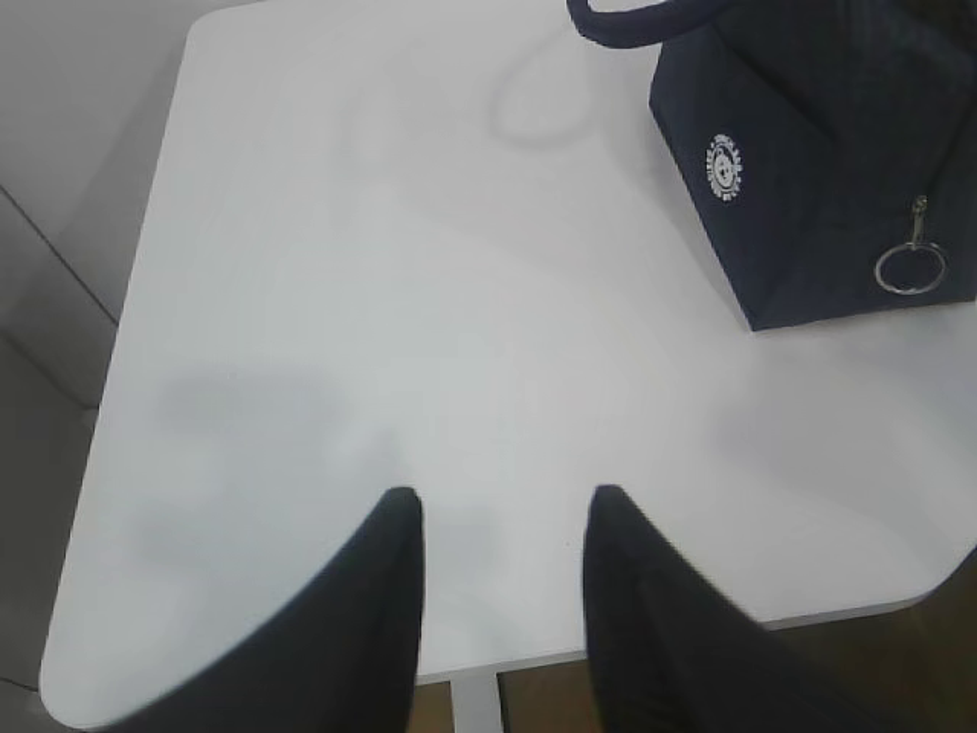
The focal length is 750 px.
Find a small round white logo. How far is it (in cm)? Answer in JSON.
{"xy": [724, 164], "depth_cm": 36.8}
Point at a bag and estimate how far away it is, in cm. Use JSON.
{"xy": [815, 118], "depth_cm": 29.9}
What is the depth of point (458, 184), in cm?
48.0
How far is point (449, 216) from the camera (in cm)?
46.4
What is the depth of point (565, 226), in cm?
44.8
